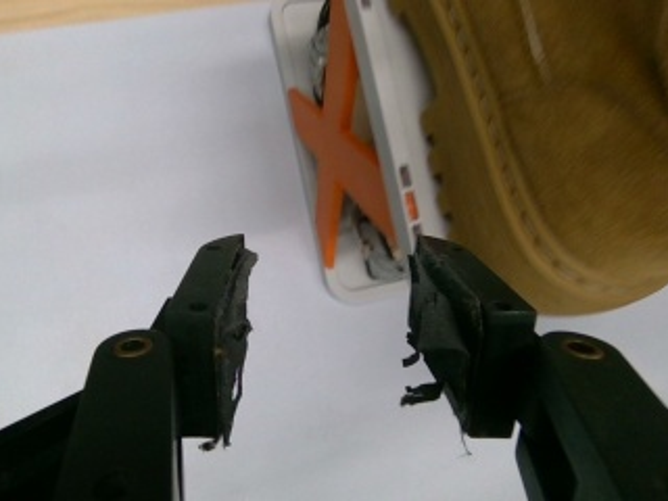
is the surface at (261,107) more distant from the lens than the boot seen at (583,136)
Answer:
yes
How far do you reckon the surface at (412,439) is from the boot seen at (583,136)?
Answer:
0.296 meters
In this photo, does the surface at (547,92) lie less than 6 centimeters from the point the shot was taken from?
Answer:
no
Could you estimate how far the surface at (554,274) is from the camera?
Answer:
0.165 meters
